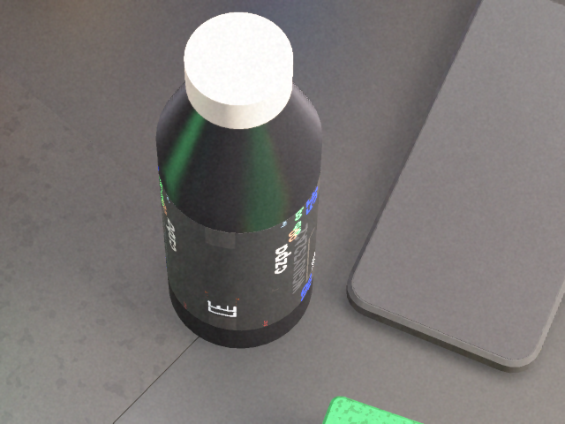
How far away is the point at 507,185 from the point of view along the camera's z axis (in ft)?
2.211

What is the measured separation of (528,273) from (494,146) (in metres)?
0.050

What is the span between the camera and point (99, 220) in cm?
67.3

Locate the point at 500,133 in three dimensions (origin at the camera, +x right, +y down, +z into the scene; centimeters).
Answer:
(7.7, -2.7, 68.3)

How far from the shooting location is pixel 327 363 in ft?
2.136

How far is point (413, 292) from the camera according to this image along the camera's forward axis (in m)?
0.654

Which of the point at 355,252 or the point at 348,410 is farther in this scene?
the point at 355,252

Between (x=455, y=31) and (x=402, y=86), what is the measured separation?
0.102ft

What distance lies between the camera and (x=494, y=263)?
25.98 inches

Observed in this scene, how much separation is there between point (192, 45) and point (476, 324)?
0.166m

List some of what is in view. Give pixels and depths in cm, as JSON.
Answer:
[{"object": "bottle", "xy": [239, 185], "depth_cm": 55.7}]

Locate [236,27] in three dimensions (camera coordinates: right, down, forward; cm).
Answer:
(-1.3, -5.1, 54.0)

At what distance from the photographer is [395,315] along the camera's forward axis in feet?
2.135

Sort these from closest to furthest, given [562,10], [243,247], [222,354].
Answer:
[243,247] < [222,354] < [562,10]

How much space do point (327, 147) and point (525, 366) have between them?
0.108 meters

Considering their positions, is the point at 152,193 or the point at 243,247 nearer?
the point at 243,247

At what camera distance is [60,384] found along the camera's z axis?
645 millimetres

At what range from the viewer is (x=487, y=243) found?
663 millimetres
